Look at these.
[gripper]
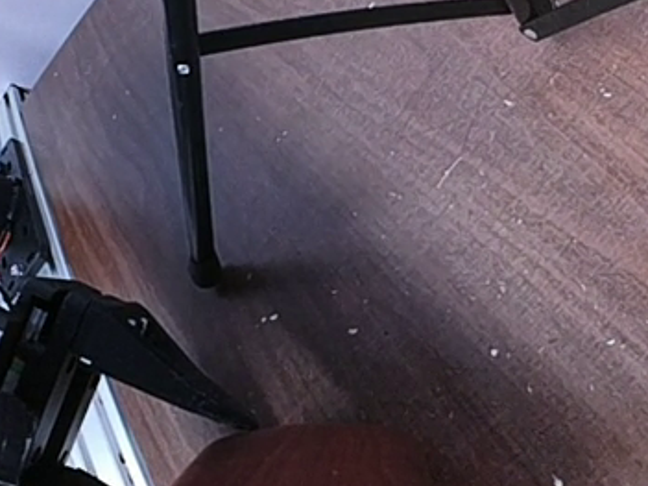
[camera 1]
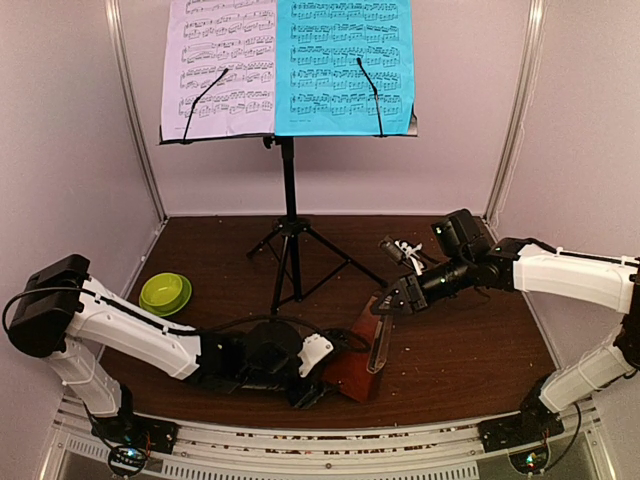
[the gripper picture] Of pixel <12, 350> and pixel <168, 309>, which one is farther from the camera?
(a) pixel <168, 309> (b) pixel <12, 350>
a
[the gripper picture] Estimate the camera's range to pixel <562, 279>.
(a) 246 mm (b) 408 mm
a
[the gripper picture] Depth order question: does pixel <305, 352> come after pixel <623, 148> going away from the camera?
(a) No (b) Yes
b
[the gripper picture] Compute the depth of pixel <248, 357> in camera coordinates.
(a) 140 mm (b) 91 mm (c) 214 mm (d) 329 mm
d
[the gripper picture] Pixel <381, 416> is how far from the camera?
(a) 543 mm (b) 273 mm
b
